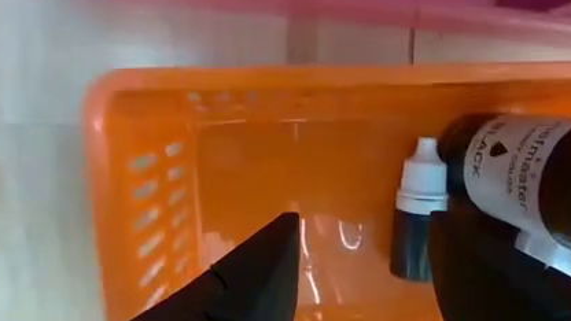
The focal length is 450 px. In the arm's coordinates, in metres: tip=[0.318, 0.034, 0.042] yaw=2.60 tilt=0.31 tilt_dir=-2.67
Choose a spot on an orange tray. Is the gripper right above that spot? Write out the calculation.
Orange tray: pixel (239, 136)
Going straight down, the gripper lands at: (338, 198)
Offset right in the image: about -0.033 m
Offset up in the image: about 0.022 m
Image right, in the arm's axes = (cos(yaw), sin(yaw)) = (cos(2.60), sin(2.60)) = (-0.857, 0.516)
Image up, in the arm's axes = (-sin(yaw), cos(yaw)) = (-0.516, -0.857)
Move = offset right * image right + offset up * image up = -0.033 * (-0.857, 0.516) + 0.022 * (-0.516, -0.857) = (0.017, -0.036) m
New position = tip + move = (0.318, 0.034) + (0.017, -0.036) = (0.335, -0.002) m
Distance to move = sqrt(0.017^2 + (-0.036)^2) = 0.040 m
Lined up (within 0.02 m)? 0.040 >= 0.02, so no
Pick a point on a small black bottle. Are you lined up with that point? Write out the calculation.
Small black bottle: pixel (416, 224)
Going straight down, the gripper lands at: (338, 198)
Offset right in the image: about 0.025 m
Offset up in the image: about -0.006 m
Image right, in the arm's axes = (cos(yaw), sin(yaw)) = (cos(2.60), sin(2.60)) = (-0.857, 0.516)
Image up, in the arm's axes = (-sin(yaw), cos(yaw)) = (-0.516, -0.857)
Move = offset right * image right + offset up * image up = 0.025 * (-0.857, 0.516) + (-0.006) * (-0.516, -0.857) = (-0.018, 0.018) m
New position = tip + move = (0.318, 0.034) + (-0.018, 0.018) = (0.300, 0.052) m
Distance to move = sqrt((-0.018)^2 + 0.018^2) = 0.025 m
Lined up (within 0.02 m)? 0.025 >= 0.02, so no
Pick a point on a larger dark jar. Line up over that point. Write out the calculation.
Larger dark jar: pixel (567, 183)
Going straight down, the gripper lands at: (338, 198)
Offset right in the image: about 0.041 m
Offset up in the image: about 0.014 m
Image right, in the arm's axes = (cos(yaw), sin(yaw)) = (cos(2.60), sin(2.60)) = (-0.857, 0.516)
Image up, in the arm's axes = (-sin(yaw), cos(yaw)) = (-0.516, -0.857)
Move = offset right * image right + offset up * image up = 0.041 * (-0.857, 0.516) + 0.014 * (-0.516, -0.857) = (-0.042, 0.009) m
New position = tip + move = (0.318, 0.034) + (-0.042, 0.009) = (0.276, 0.043) m
Distance to move = sqrt((-0.042)^2 + 0.009^2) = 0.043 m
Lined up before the move (within 0.02 m)? 0.043 >= 0.02, so no
